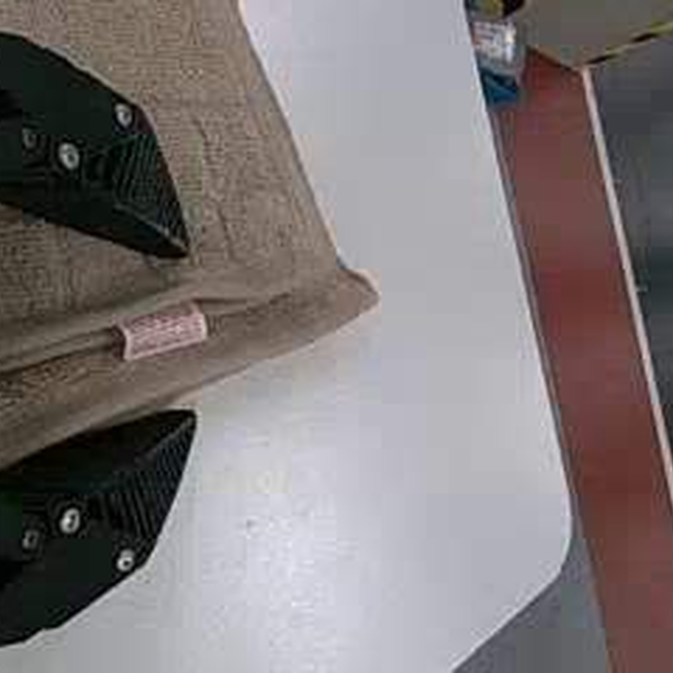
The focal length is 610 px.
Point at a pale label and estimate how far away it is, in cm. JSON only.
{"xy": [166, 332], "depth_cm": 19.0}
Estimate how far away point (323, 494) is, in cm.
23.9
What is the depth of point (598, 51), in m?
2.491
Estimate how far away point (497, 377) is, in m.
0.344
